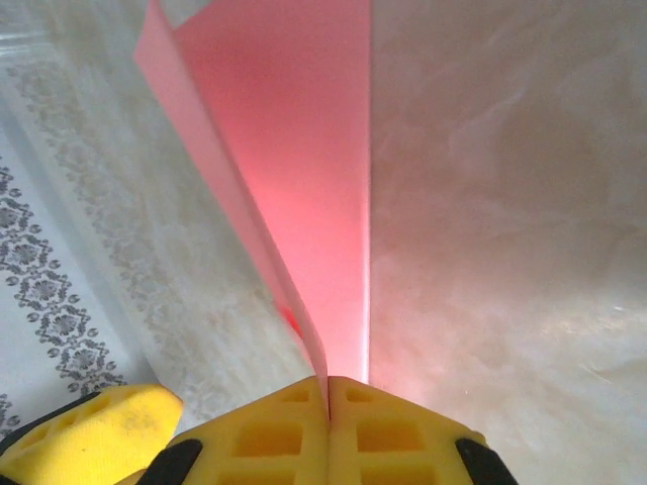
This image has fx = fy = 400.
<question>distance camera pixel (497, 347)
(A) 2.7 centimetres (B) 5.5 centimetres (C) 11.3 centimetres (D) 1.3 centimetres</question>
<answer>(C) 11.3 centimetres</answer>
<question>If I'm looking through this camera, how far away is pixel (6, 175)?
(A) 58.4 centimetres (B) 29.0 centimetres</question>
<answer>(A) 58.4 centimetres</answer>
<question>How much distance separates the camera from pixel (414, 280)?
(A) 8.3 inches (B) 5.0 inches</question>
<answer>(B) 5.0 inches</answer>
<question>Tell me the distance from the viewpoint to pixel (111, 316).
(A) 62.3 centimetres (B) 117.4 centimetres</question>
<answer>(A) 62.3 centimetres</answer>
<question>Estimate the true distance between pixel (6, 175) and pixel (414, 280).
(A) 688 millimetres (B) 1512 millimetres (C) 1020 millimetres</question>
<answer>(A) 688 millimetres</answer>
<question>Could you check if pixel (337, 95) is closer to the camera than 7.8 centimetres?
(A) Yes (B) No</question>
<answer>(B) No</answer>
